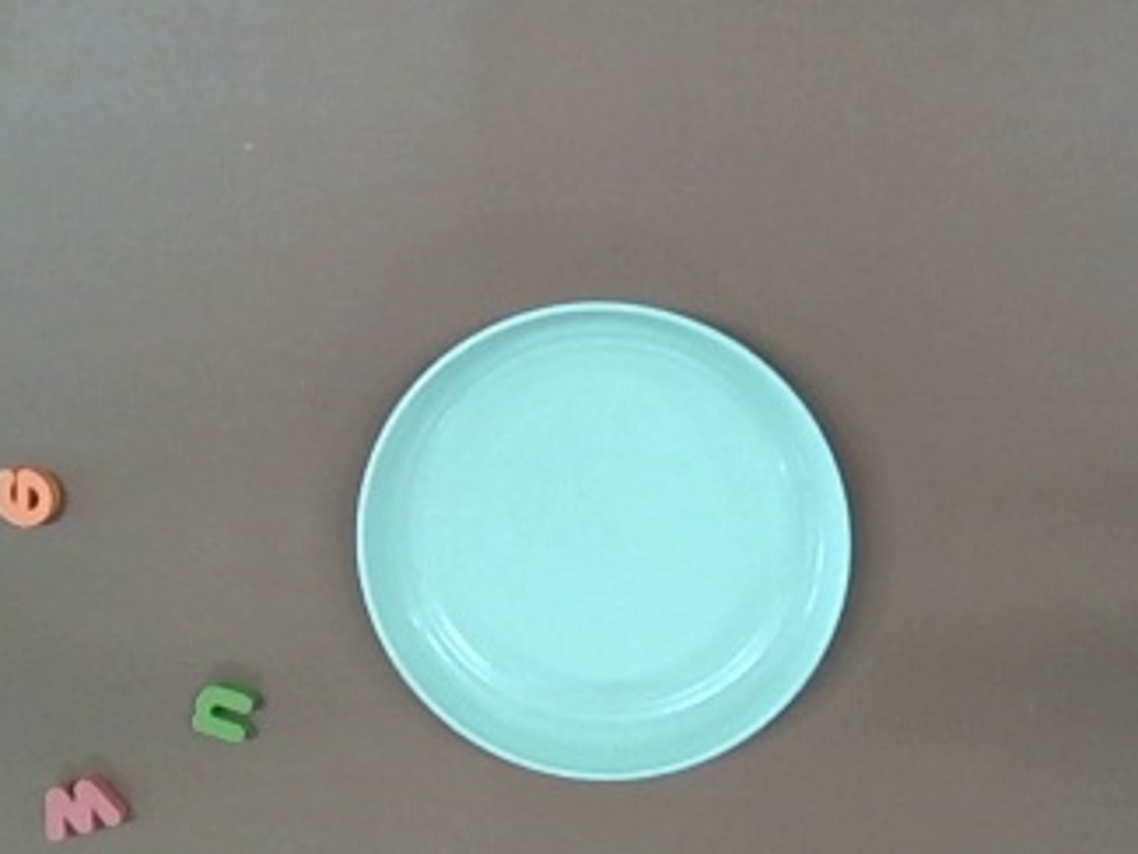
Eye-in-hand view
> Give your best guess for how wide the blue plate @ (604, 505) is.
About 20 centimetres, judging by the image.
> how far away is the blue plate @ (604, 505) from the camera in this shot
Its depth is about 56 centimetres.
